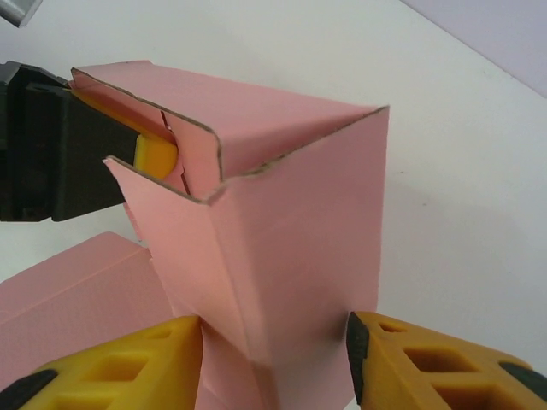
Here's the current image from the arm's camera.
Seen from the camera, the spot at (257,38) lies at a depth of 40.5 cm.
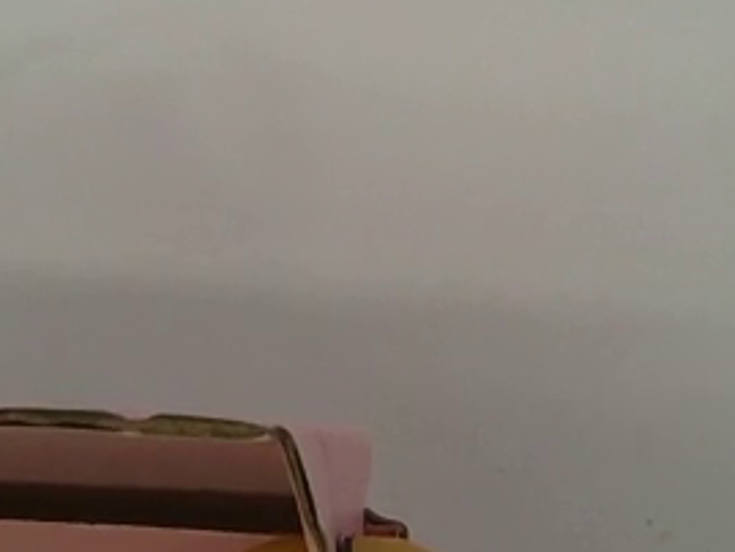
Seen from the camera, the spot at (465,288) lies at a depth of 23.0 cm.
